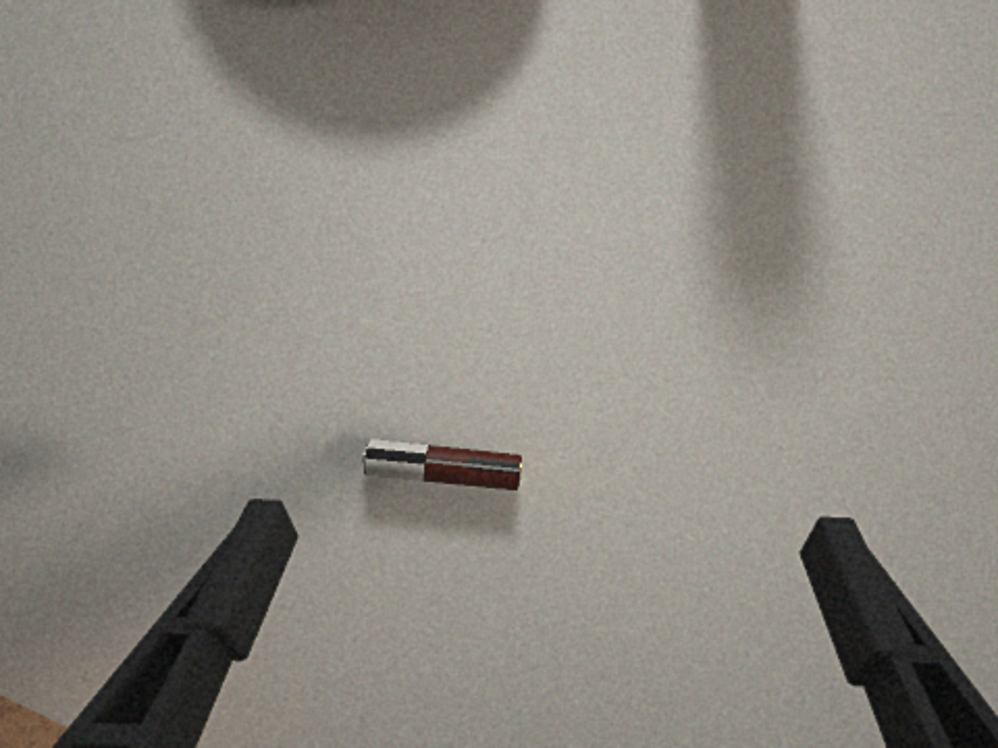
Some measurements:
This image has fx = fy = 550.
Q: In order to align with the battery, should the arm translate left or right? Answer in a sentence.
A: With respect to the fingers, the battery is located on the left.
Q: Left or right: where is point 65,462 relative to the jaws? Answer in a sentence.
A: Relative to the end effector, point 65,462 falls on the left.
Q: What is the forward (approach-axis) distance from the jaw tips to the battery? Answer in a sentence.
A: Only counting the approach direction, the battery is forward of the fingertip plane by 40 mm.
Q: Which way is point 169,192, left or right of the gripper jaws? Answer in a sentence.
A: The side of the gripper that point 169,192 is on is the left.
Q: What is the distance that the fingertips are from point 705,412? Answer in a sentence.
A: The distance from the fingertips to point 705,412 is 86 mm.
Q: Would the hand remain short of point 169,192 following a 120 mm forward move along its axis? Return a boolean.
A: False
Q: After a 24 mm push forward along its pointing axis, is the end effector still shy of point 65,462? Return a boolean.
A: True
